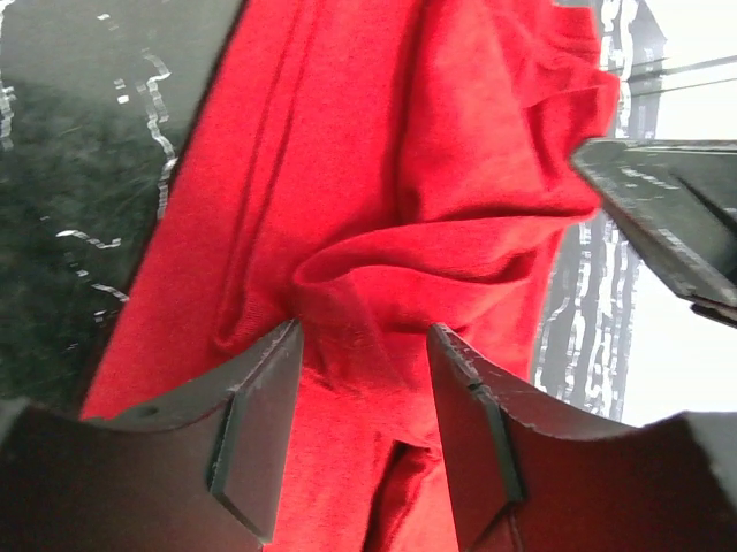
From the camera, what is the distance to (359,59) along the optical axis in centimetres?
15.9

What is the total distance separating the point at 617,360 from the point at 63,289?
458 millimetres

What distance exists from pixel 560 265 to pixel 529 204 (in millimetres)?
155

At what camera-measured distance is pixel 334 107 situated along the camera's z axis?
0.154 meters

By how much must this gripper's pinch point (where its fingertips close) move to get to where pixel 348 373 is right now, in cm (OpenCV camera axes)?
(-0.6, 1.2, 0.3)

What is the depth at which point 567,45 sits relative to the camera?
0.258 metres

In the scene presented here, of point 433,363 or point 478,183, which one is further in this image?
point 478,183

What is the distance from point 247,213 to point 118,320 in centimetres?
4.6

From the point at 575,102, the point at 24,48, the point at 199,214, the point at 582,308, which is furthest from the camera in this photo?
the point at 582,308

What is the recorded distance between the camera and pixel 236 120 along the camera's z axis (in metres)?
0.132

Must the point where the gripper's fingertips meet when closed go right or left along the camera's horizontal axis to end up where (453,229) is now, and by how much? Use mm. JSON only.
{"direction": "right", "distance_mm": 31}

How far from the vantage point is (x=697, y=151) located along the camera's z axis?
169 millimetres

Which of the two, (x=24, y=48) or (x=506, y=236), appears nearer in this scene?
(x=24, y=48)

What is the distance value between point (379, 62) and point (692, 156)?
0.124 metres

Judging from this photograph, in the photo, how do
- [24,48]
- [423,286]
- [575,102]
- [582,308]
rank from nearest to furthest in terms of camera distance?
1. [24,48]
2. [423,286]
3. [575,102]
4. [582,308]

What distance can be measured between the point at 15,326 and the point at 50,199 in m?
0.031

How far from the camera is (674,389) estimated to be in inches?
18.64

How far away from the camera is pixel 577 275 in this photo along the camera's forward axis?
0.340m

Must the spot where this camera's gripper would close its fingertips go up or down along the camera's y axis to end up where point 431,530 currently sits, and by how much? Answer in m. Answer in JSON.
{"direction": "down", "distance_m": 0.103}

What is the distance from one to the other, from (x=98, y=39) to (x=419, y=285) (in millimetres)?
116

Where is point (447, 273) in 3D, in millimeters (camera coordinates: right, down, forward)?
(28, -3, 162)

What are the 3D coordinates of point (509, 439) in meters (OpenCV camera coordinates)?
(0.020, 0.023, 0.065)

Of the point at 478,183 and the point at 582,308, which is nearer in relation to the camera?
the point at 478,183

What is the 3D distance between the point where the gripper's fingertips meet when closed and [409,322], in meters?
0.020

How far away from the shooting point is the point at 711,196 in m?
0.168

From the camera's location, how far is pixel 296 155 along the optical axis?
0.145 m

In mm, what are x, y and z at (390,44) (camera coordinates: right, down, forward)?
(8, -90, 170)
